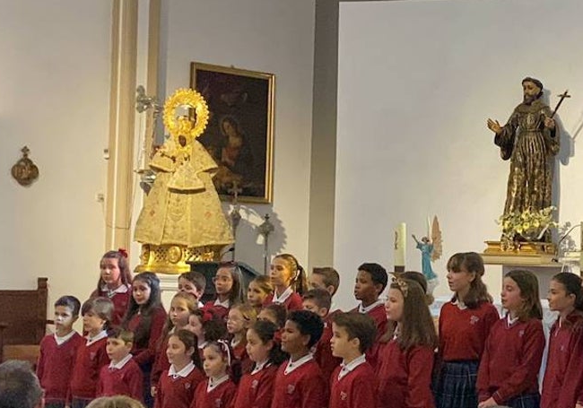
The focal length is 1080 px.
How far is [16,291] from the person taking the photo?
1064cm

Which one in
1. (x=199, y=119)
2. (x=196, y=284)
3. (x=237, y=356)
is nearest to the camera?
(x=237, y=356)

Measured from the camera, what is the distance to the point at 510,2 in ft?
35.3

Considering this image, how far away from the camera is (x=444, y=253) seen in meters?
11.1

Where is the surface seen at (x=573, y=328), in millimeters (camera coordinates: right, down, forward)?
(1325, 585, 5020)

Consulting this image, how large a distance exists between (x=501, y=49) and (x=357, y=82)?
156 centimetres

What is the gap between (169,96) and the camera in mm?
11928

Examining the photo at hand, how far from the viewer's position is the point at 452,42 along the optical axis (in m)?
11.1

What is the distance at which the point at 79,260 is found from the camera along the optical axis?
11.2 meters

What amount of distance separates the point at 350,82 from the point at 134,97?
2.29m

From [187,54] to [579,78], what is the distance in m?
4.37

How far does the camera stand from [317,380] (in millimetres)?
4924

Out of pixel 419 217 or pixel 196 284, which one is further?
pixel 419 217

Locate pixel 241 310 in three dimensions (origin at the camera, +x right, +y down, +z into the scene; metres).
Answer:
(-0.27, 0.57, 5.78)

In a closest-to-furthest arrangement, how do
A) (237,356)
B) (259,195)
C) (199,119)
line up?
(237,356) < (199,119) < (259,195)

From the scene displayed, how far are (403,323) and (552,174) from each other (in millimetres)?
5732

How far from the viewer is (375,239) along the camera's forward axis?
1132 centimetres

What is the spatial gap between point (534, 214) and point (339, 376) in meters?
5.63

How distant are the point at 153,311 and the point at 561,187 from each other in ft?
17.6

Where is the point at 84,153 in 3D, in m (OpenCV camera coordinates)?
(-2.14, -0.52, 11.28)

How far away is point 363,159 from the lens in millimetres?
11457

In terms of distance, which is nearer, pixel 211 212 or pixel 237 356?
pixel 237 356

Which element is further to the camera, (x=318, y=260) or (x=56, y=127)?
(x=318, y=260)
